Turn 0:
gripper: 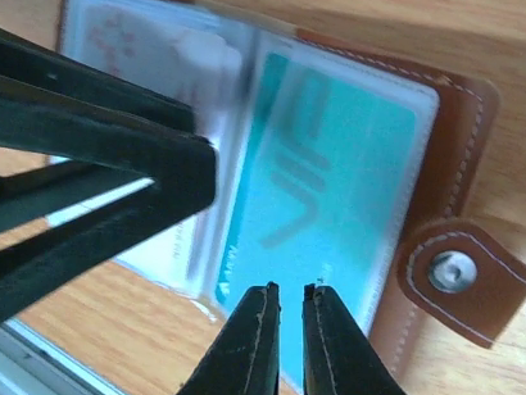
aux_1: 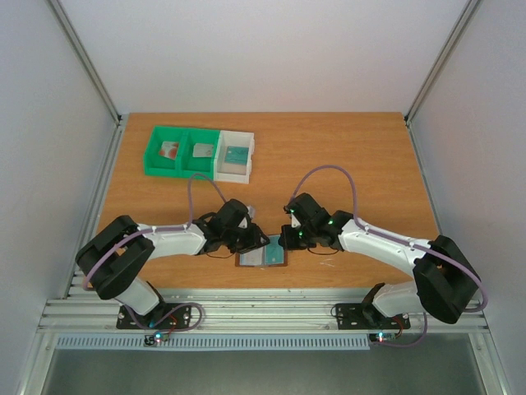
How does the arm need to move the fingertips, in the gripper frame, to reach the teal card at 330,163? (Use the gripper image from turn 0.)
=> Should be 1.1 centimeters to the right, 0.4 centimeters up and 5.1 centimeters forward.
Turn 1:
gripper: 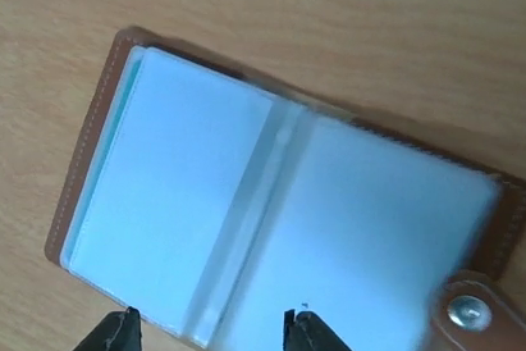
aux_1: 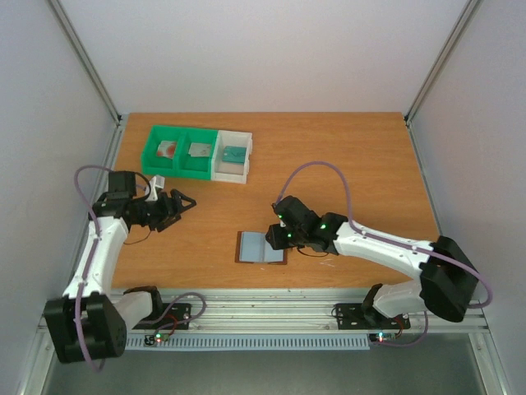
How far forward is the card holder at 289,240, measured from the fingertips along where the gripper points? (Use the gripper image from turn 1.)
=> 6.5 centimeters from the fingertips.
